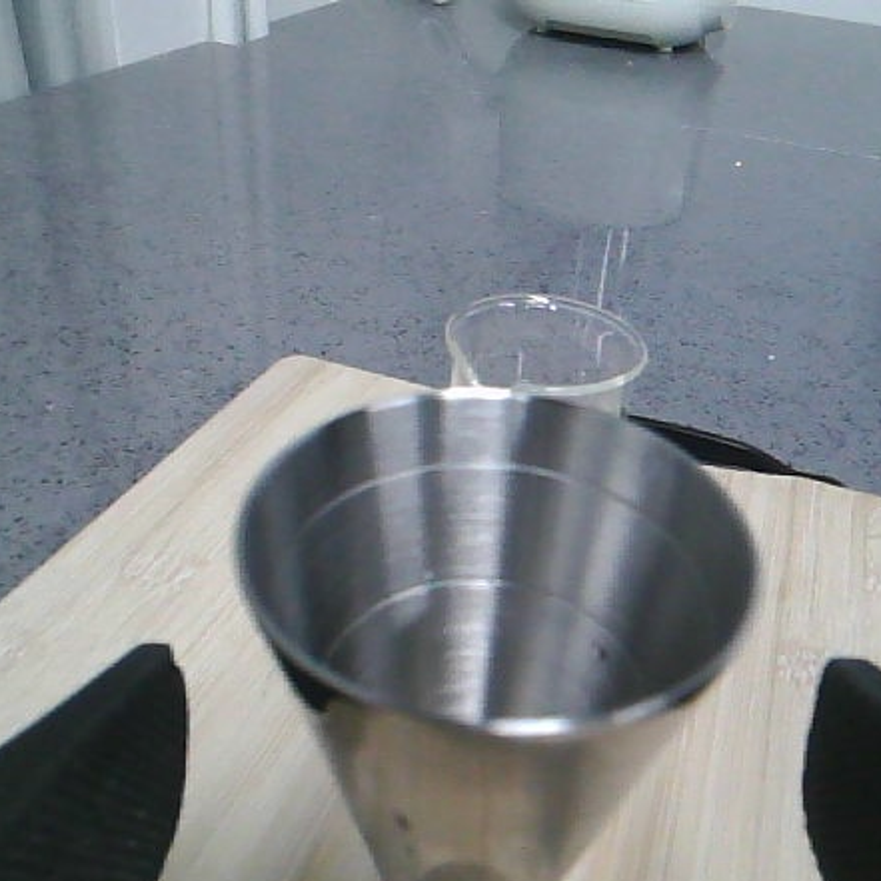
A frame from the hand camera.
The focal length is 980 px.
(1) Forward distance along the approach axis, fingertips to the jigger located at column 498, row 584 (centimeters)?
Solution: 0.6
(2) which direction should the robot hand go, and how much, to face the jigger straight on
Measure in centimeters.
Solution: left: 0.0 / up: 1.5
